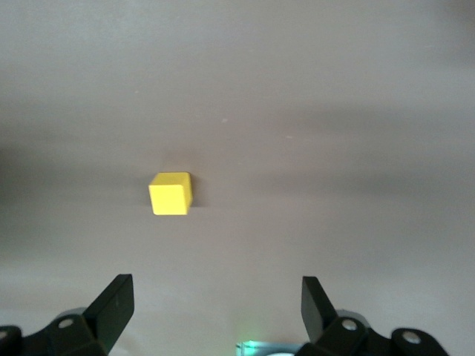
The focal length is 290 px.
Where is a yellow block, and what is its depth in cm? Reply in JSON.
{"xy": [171, 188], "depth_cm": 41.0}
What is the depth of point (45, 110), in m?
0.421
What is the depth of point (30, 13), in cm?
37.1
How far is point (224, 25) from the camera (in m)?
0.366
